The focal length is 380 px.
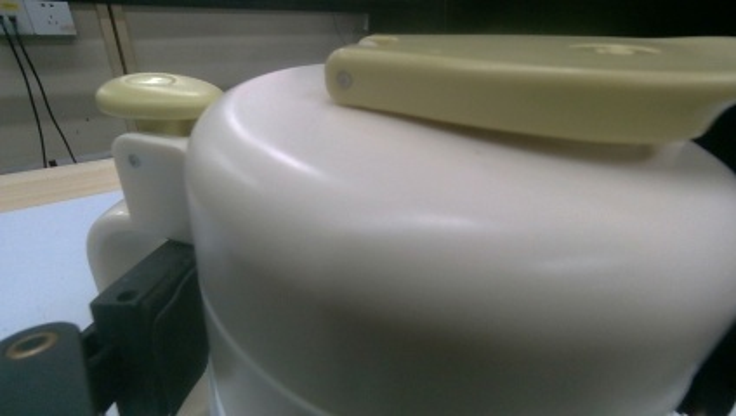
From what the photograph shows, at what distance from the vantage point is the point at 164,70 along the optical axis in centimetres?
118.5

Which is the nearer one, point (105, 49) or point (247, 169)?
point (247, 169)

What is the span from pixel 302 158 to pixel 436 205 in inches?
0.83

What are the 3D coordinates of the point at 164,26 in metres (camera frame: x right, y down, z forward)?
(-0.617, -0.550, 1.130)

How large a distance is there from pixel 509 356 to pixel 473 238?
0.01 meters

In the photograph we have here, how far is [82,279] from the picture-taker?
0.17m

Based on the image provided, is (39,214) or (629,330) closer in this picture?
(629,330)

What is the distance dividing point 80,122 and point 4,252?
1.18 metres

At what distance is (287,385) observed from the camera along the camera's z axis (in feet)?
0.19

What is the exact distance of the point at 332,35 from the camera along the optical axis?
1.47m

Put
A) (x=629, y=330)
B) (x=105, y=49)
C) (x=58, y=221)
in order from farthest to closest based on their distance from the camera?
(x=105, y=49) > (x=58, y=221) > (x=629, y=330)

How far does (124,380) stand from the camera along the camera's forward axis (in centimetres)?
6.1

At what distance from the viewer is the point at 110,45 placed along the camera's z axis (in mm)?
1071

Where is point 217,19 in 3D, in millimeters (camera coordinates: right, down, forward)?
(-484, -608, 1204)

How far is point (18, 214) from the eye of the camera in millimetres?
209

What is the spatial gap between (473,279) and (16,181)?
0.36 metres

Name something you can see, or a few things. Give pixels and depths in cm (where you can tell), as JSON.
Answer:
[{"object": "pale yellow lever", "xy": [540, 82]}, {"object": "knob", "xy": [158, 96], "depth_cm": 8.0}]

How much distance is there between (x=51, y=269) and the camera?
0.18 m
